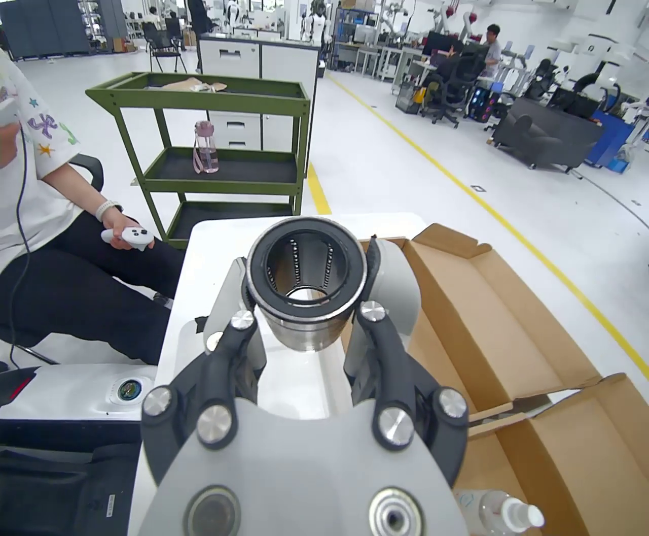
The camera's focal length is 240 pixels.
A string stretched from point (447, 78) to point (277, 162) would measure 3.6 metres.
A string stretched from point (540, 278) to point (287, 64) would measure 2.0 metres.
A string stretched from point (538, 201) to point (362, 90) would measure 3.7 metres.
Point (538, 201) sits 2.1 metres from the camera.
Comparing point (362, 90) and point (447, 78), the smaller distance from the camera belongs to point (447, 78).
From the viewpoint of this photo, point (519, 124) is 2.7 metres away.
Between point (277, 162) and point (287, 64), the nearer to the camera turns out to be point (277, 162).
